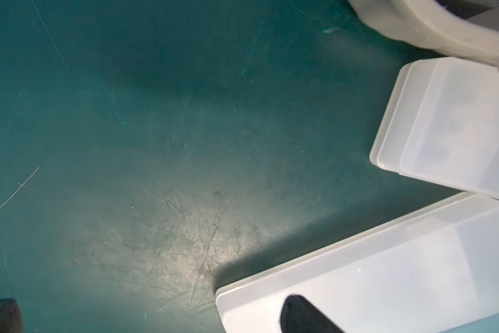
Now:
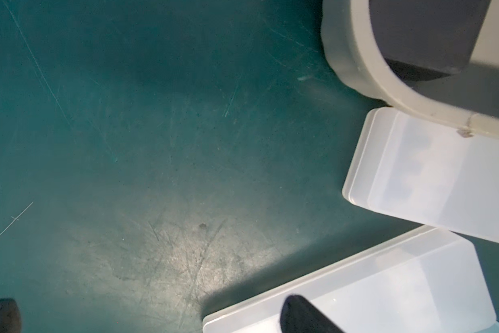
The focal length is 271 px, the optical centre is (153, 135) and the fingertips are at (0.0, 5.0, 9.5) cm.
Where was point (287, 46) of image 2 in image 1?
out of view
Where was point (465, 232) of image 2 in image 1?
out of view
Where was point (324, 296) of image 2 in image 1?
[347, 266]
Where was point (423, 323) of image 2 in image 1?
[457, 297]
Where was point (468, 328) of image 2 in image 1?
out of view
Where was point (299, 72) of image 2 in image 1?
[325, 24]
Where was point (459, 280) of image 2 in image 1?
out of view
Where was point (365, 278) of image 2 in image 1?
[393, 248]
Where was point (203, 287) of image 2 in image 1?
[216, 258]
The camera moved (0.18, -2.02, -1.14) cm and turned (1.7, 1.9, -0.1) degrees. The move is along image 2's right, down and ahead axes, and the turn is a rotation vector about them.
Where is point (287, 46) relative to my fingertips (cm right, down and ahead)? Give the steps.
Match in image 1: out of view, so can't triangulate
Depth by eye ≈ 18.9 cm
Right of the camera ≈ 9.4 cm
Down from the camera ≈ -5.9 cm
From the fingertips = (right, down, depth) - fingertips = (9.4, -5.9, 18.9) - (0.0, 5.0, 9.5) = (9.4, -10.9, 9.4) cm
Would closing now pinch that exact spot? no
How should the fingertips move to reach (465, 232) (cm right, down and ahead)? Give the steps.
Match in image 1: out of view, so can't triangulate
Depth by eye ≈ 18.2 cm
Right of the camera ≈ 21.1 cm
Down from the camera ≈ 6.1 cm
From the fingertips = (right, down, depth) - fingertips = (21.1, 6.1, 18.2) - (0.0, 5.0, 9.5) = (21.1, 1.1, 8.7) cm
Would closing now pinch that exact spot? no
